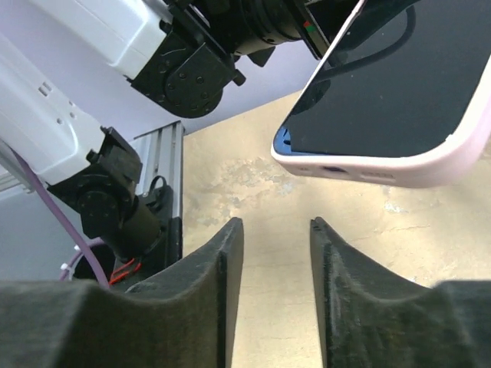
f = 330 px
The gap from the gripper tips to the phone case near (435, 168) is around 8.3 cm.
